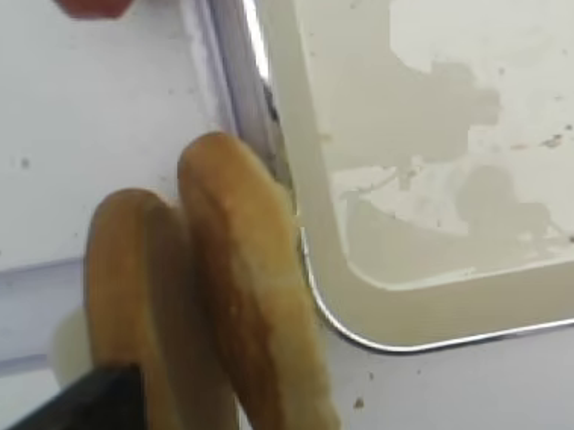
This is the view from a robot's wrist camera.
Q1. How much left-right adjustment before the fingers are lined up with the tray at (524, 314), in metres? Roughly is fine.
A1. Roughly 0.05 metres right for the tray at (524, 314).

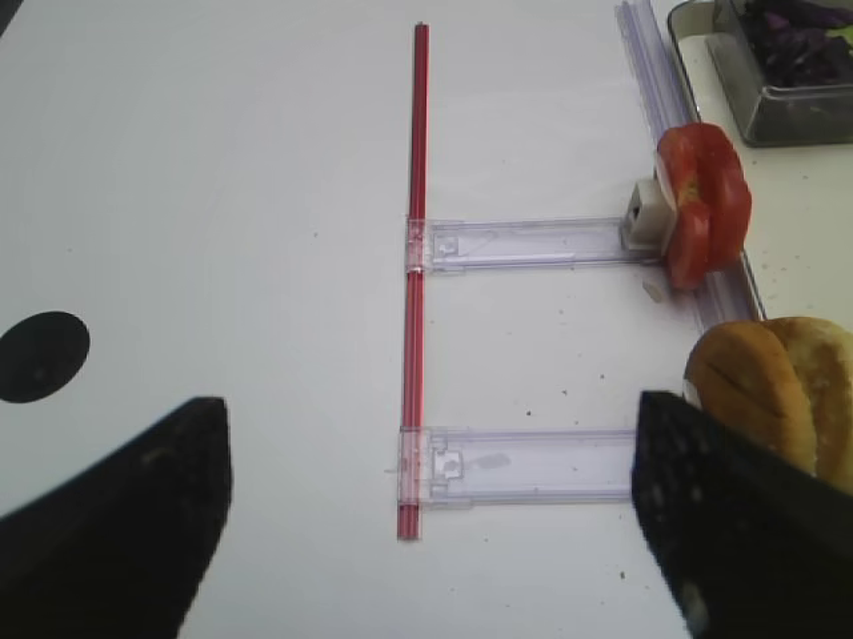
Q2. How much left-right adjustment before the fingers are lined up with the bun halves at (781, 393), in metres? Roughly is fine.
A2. Roughly 0.13 metres right for the bun halves at (781, 393).

